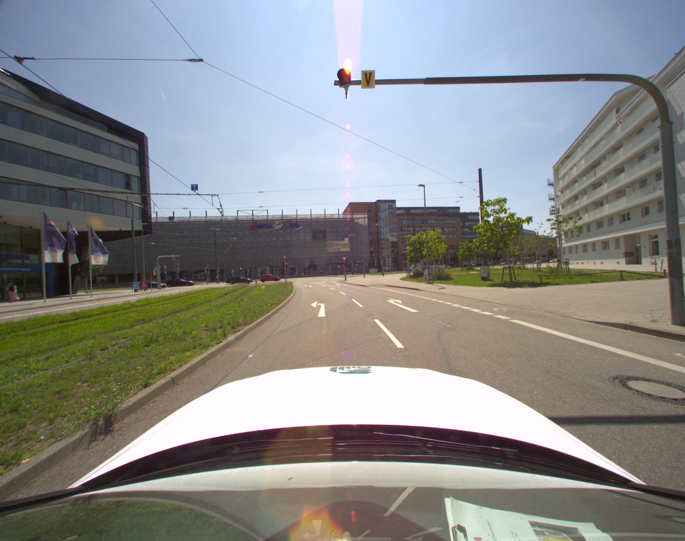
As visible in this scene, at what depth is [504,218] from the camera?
1756 centimetres

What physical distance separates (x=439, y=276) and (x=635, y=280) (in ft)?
41.3

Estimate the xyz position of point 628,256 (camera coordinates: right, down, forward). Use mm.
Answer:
(35783, -1546, 32659)

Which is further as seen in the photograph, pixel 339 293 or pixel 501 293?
pixel 339 293

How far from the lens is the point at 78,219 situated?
29.5 meters

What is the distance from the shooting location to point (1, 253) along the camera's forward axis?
90.4ft

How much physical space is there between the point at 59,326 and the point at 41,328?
54cm

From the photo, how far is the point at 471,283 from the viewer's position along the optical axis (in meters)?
19.0

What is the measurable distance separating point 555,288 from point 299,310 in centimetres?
1274

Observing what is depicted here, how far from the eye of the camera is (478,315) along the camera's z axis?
25.8ft

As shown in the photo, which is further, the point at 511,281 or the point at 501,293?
the point at 511,281

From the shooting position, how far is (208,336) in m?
6.15

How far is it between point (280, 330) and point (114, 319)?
736cm

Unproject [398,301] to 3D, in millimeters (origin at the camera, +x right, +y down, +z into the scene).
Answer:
(2469, 1530, 12253)

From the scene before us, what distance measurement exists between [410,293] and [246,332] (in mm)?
12249

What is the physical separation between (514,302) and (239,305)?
1168 cm

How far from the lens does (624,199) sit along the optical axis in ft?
99.6

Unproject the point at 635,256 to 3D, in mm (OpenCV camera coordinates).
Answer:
(36342, -1563, 32361)

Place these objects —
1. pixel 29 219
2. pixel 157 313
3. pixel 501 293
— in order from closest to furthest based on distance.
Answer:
pixel 157 313
pixel 501 293
pixel 29 219

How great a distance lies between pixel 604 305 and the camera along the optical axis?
311 inches

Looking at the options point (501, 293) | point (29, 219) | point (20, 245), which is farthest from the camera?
point (20, 245)

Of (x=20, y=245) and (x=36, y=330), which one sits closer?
(x=36, y=330)

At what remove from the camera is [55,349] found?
19.3ft
